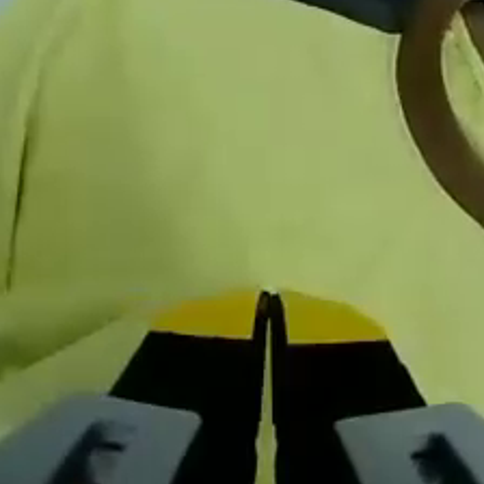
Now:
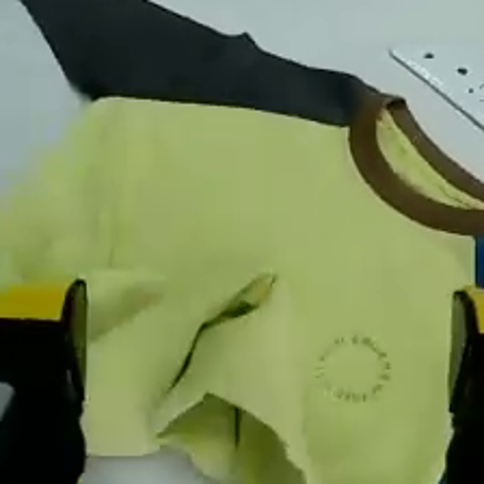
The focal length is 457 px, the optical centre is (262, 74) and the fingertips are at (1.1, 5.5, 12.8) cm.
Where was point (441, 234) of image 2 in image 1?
out of view
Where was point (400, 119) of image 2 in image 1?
[479, 35]
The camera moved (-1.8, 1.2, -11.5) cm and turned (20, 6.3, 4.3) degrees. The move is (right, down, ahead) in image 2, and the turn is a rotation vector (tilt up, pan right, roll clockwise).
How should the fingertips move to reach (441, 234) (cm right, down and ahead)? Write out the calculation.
In image 1: out of view, so can't triangulate
Depth: about 23.5 cm
Right of the camera: about 10.2 cm
Down from the camera: about 9.1 cm
Offset = (right, down, depth) - fingertips = (10.2, 9.1, 23.5) - (1.1, 5.5, 12.8) = (9.1, 3.6, 10.7) cm
Between the fingers? no
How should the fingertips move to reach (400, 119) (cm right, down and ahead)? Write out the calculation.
In image 1: (479, 35)
Lens distortion: too large to triangulate
Depth: about 31.2 cm
Right of the camera: about 9.8 cm
Down from the camera: about 3.2 cm
Offset = (right, down, depth) - fingertips = (9.8, 3.2, 31.2) - (1.1, 5.5, 12.8) = (8.7, -2.3, 18.4) cm
Between the fingers? no
